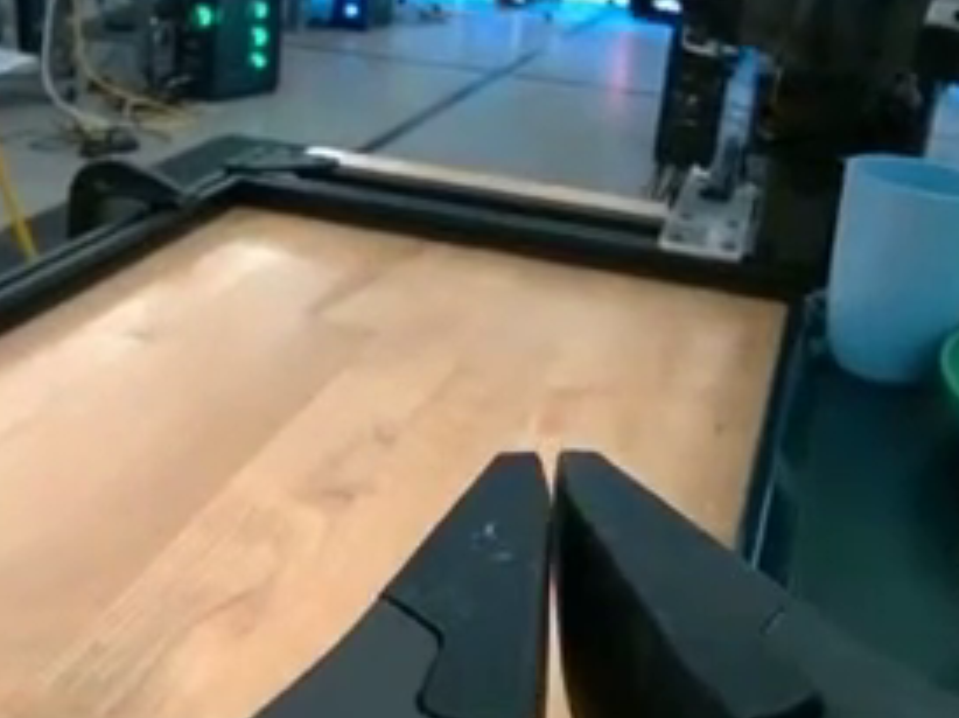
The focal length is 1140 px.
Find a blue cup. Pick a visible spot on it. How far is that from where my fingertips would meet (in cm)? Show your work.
Where the fingertips would meet: pixel (538, 520), depth ~ 11.0 cm
Blue cup: pixel (925, 208), depth ~ 54.3 cm
Ahead = object depth - fingertip depth = 54.3 - 11.0 = 43.3 cm
Right of the fingertips ~ 22.6 cm
Down from the fingertips ~ -7.4 cm
Total distance = sqrt(ahead**2 + right**2 + down**2) = sqrt(43.3**2 + 22.6**2 + (-7.4)**2) = 49.4 cm
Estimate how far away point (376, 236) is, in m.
0.739
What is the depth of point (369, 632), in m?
0.070
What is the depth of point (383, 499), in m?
0.442
